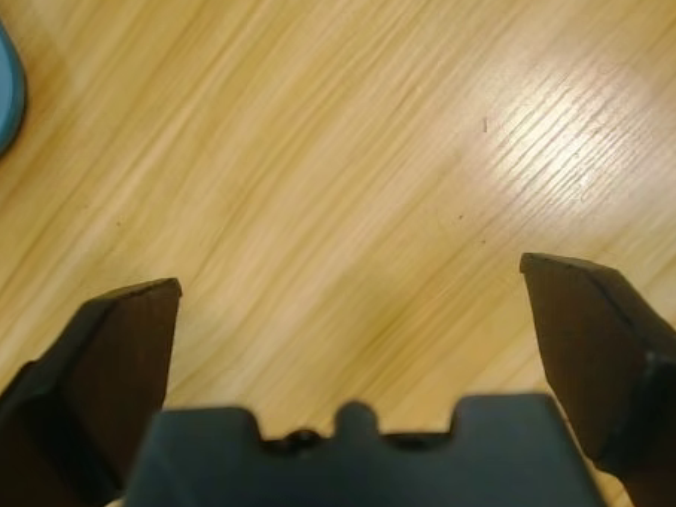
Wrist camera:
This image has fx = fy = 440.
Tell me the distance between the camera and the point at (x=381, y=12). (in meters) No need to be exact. approximately 0.18 m
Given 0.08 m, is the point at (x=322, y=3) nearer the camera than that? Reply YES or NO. NO
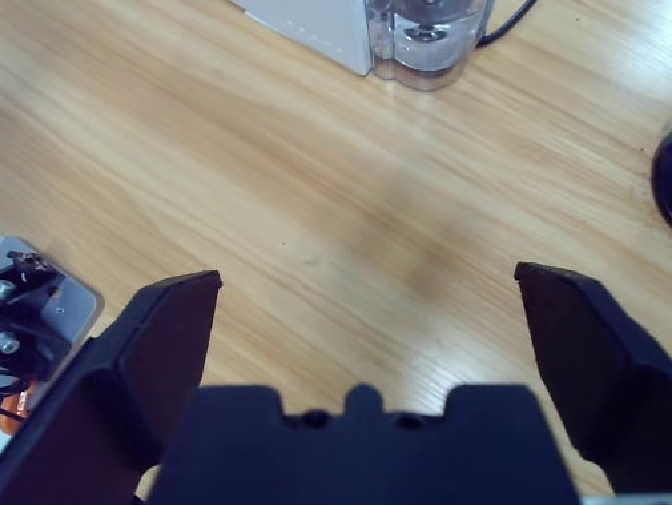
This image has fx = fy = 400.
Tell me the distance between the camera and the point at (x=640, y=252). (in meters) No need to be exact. approximately 0.28 m
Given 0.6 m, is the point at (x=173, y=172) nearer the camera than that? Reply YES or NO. YES
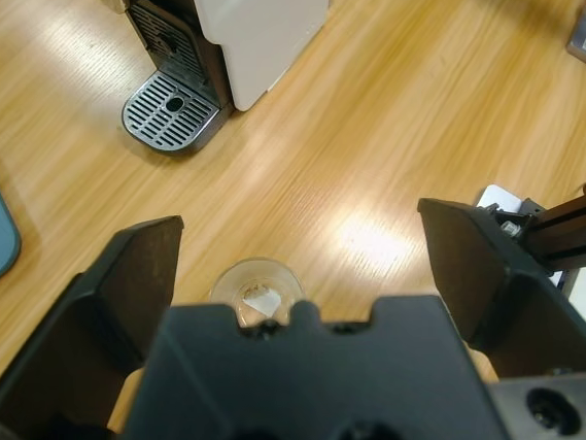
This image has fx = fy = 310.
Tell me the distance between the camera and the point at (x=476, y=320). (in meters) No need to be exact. approximately 0.08 m
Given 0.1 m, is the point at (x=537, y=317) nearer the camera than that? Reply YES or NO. YES
